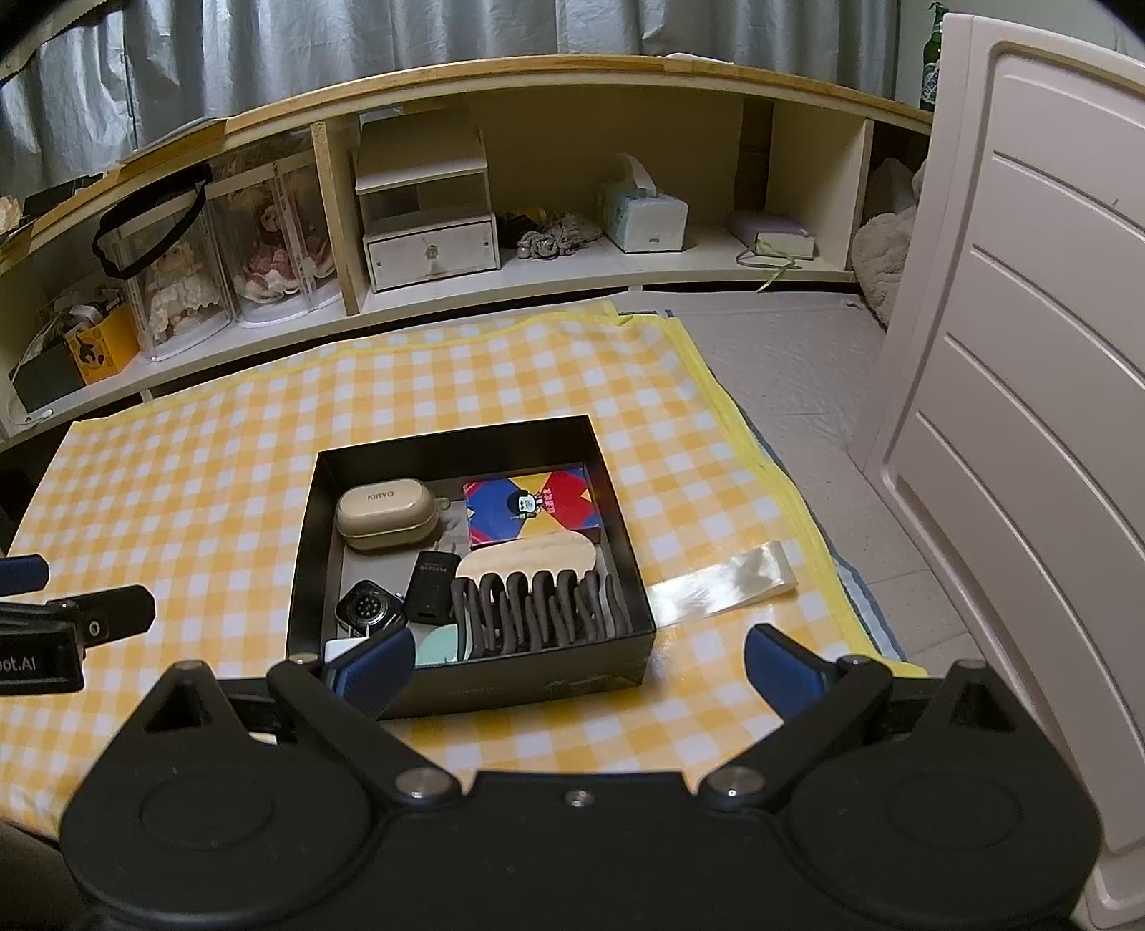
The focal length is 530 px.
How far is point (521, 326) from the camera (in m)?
0.535
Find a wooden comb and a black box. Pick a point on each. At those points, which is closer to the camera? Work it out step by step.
Wooden comb: at (530, 556), depth ≈ 34.6 cm
Black box: at (473, 688), depth ≈ 26.7 cm
Comparison: 26.7 < 34.6
Answer: black box
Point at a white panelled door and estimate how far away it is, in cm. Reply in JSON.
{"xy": [1017, 430], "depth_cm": 26.7}
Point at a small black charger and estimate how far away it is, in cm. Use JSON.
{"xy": [431, 586], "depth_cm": 32.9}
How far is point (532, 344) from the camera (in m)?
0.521
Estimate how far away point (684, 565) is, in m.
0.356
